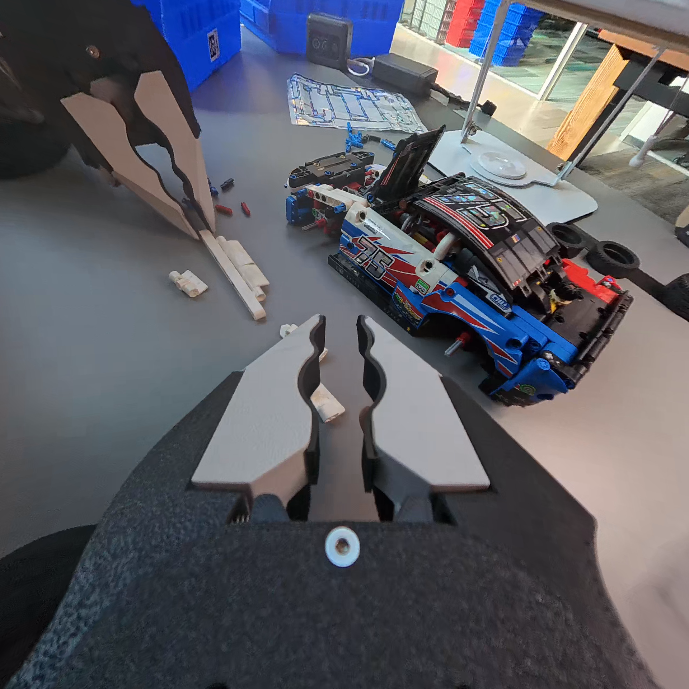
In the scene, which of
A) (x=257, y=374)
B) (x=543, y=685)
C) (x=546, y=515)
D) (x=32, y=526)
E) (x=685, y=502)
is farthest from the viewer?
(x=685, y=502)

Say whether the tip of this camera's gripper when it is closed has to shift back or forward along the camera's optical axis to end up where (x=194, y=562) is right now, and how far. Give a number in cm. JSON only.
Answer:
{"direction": "back", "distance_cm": 10.5}

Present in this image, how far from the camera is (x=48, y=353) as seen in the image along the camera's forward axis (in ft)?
0.56

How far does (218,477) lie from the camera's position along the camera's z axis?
6.4 centimetres

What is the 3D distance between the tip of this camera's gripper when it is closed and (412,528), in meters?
0.11

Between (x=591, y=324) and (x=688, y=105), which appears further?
(x=688, y=105)

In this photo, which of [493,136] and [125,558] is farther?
[493,136]

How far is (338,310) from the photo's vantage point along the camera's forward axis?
219 mm

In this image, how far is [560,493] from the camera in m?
0.06

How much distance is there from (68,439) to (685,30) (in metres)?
0.48

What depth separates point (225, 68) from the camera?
1.512 ft

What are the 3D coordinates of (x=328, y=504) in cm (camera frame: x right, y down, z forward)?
(-0.8, 8.1, 14.7)

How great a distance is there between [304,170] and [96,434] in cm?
24.6

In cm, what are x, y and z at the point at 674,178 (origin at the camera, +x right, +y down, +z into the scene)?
(266.6, -134.0, 233.8)

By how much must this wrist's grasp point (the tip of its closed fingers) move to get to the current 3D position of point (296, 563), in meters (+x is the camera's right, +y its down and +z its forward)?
(-0.008, 0.050, -0.105)

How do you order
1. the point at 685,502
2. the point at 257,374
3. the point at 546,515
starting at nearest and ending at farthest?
the point at 546,515 → the point at 257,374 → the point at 685,502

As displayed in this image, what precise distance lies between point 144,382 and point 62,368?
0.05m

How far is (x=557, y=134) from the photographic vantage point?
2004 millimetres

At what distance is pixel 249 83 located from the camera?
44.2cm

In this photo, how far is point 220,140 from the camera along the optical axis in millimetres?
335

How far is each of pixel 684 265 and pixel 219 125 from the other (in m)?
0.56

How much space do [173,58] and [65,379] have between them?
0.22 metres

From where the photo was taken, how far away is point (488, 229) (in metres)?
0.18

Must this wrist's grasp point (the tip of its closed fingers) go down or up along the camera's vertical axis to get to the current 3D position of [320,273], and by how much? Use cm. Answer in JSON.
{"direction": "up", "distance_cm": 4.4}

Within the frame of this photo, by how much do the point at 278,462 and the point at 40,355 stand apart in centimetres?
19.4

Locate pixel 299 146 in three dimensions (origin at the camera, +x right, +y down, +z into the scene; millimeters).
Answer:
(-55, -241, 353)

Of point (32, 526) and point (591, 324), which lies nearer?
point (32, 526)
